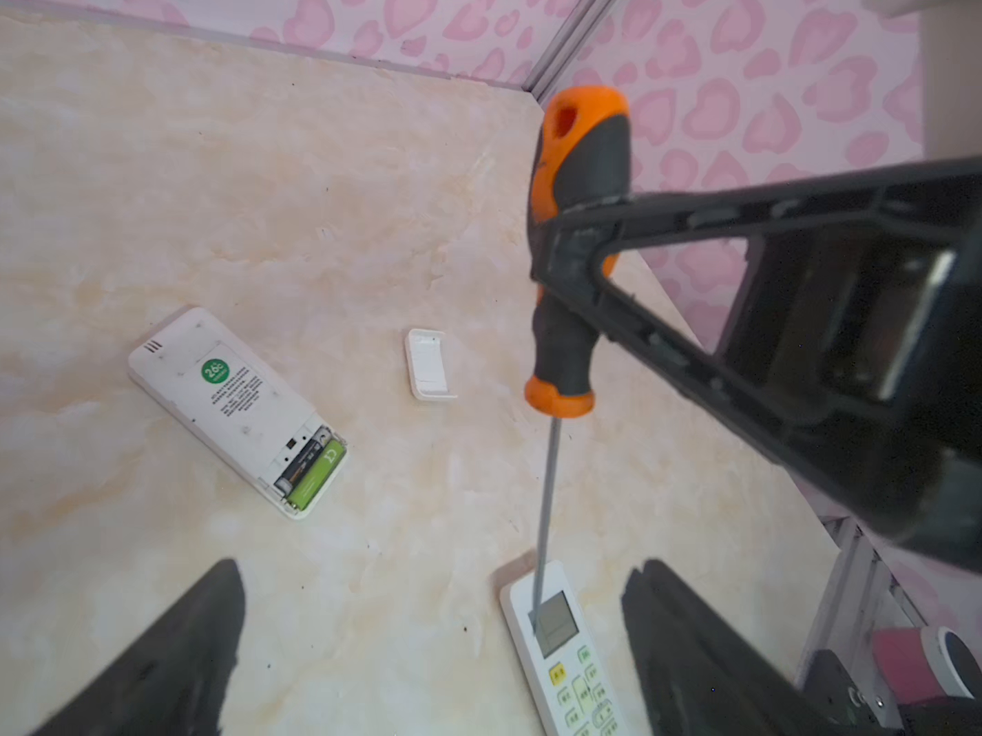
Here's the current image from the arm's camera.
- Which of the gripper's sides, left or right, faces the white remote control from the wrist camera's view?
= left
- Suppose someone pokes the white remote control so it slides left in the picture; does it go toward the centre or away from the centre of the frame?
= away from the centre
